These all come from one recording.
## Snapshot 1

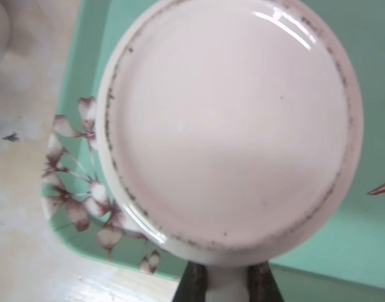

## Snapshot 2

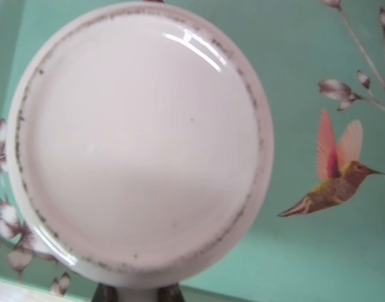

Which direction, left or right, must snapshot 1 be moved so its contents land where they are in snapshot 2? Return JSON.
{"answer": "left"}

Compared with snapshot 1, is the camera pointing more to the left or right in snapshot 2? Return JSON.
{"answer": "right"}

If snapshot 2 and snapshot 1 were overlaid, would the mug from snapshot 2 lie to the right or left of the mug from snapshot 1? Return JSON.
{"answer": "left"}

